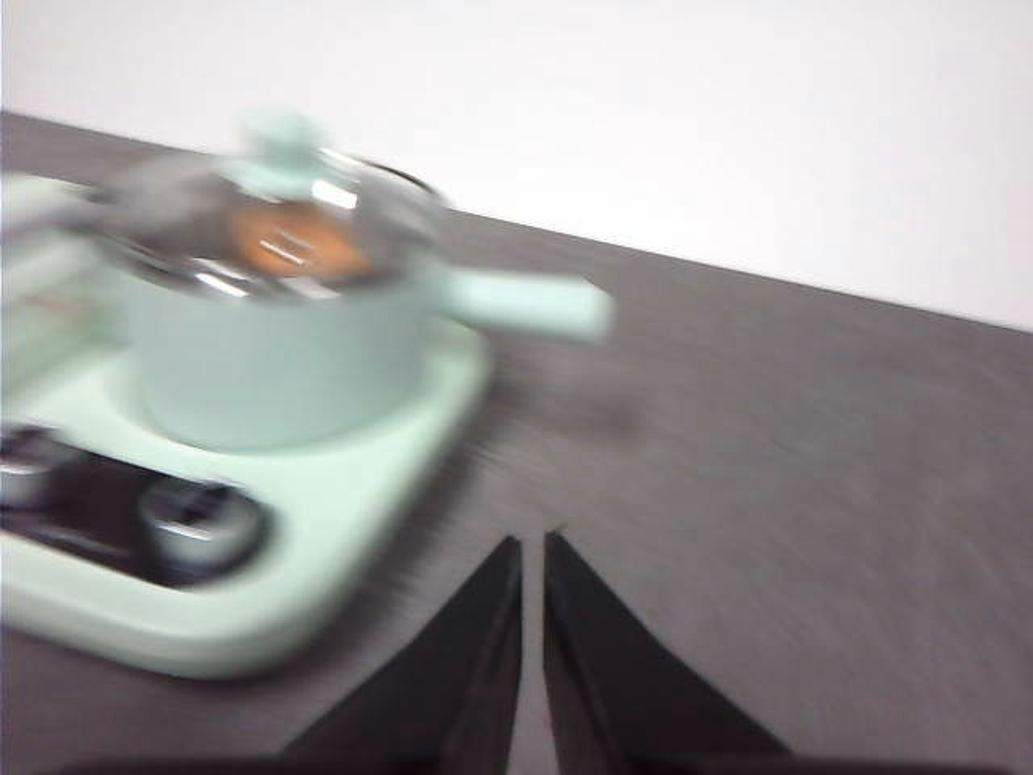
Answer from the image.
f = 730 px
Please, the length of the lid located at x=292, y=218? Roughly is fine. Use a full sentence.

From one end to the other, the lid located at x=292, y=218 is roughly 15 cm.

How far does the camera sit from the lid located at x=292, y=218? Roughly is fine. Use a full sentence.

In this image, the depth of the lid located at x=292, y=218 is roughly 32 cm.

